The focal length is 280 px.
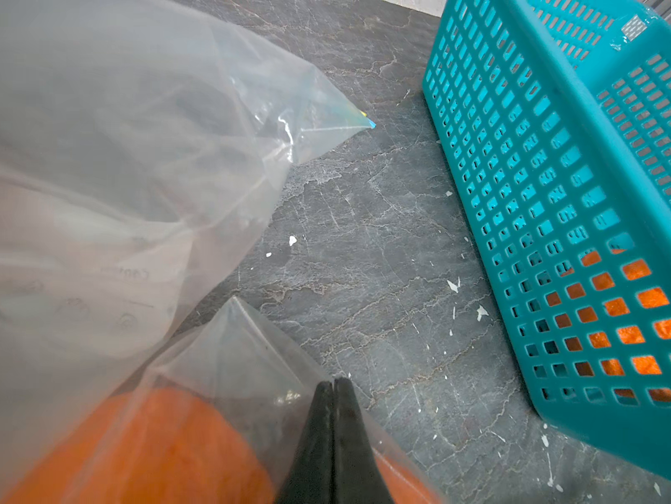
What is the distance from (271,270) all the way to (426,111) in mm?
207

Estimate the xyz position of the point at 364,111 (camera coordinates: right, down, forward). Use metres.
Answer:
(0.024, -0.110, 0.230)

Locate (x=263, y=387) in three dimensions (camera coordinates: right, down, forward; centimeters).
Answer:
(-3.3, 5.7, 12.9)

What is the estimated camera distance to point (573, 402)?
0.463 feet

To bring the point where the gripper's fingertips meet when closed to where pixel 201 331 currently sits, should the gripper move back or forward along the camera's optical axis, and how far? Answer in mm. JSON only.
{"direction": "forward", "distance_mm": 32}

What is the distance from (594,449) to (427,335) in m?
0.120

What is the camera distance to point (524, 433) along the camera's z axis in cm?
16.3

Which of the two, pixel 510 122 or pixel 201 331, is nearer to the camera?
pixel 201 331

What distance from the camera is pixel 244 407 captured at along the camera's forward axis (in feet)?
0.406

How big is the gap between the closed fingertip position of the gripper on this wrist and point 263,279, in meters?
0.073

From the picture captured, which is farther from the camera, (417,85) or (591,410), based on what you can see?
(417,85)

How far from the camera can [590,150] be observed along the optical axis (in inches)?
4.67

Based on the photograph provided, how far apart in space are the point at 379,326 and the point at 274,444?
0.073 metres

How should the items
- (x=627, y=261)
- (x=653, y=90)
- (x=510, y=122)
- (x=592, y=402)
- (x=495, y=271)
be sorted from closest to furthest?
(x=627, y=261), (x=592, y=402), (x=510, y=122), (x=495, y=271), (x=653, y=90)

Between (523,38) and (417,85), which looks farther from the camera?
(417,85)

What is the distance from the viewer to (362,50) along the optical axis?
0.268 meters

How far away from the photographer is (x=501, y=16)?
15.5 cm

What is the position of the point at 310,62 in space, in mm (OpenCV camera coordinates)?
(-21, -151, 234)

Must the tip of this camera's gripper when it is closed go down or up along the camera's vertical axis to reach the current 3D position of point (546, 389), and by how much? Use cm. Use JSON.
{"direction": "down", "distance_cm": 2.4}

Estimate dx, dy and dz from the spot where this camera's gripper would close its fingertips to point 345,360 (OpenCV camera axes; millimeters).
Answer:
(6, 5, 50)

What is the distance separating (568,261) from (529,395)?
0.081m

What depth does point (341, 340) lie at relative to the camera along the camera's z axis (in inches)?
5.92

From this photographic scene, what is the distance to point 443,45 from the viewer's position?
21.6 cm

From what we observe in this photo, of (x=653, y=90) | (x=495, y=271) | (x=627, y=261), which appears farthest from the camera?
(x=653, y=90)

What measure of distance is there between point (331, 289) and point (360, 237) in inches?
1.56

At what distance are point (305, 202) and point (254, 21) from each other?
0.171 m

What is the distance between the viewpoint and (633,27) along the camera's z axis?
0.883 feet
